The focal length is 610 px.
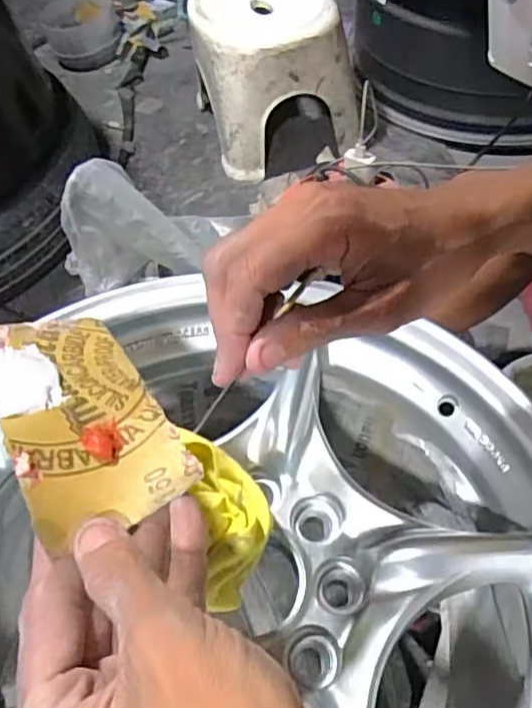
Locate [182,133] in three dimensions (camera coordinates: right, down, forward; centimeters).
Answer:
(-14.0, -40.0, 106.9)

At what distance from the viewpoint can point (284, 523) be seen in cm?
36.9

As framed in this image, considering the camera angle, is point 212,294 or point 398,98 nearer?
point 212,294

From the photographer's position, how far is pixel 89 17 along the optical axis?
3.803ft

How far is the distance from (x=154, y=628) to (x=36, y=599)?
2.06 inches

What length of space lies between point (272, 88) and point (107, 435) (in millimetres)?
738

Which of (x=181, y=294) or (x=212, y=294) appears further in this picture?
(x=181, y=294)

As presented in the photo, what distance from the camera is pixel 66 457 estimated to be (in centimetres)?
26.6

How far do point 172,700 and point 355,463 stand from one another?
1.233ft

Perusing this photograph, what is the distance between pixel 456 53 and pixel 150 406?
32.57 inches

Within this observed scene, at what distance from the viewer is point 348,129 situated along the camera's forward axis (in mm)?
956

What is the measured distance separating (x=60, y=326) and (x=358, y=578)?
0.209 metres

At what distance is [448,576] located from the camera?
0.335m

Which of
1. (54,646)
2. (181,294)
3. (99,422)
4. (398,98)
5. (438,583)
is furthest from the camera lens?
(398,98)

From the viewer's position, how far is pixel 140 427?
284 mm

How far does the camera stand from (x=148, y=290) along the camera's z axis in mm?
433

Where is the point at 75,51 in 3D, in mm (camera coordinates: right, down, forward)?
(-357, -591, 1160)

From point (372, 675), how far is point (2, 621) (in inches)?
9.74

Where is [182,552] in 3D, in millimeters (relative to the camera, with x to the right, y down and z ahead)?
(-30, 75, 252)

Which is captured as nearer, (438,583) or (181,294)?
(438,583)

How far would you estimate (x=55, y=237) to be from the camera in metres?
0.869

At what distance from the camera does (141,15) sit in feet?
3.988

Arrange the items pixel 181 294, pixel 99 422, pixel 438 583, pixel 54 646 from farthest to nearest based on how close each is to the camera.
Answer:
pixel 181 294 > pixel 438 583 > pixel 99 422 > pixel 54 646
